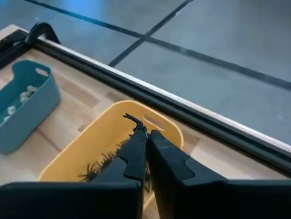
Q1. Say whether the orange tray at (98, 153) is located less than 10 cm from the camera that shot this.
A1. no

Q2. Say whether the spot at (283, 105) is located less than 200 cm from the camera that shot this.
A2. yes

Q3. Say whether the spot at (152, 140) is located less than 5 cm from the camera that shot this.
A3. no

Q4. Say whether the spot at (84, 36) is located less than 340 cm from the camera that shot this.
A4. yes

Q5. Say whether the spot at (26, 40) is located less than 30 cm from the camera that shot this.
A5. no

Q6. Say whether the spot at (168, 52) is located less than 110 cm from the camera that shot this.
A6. no

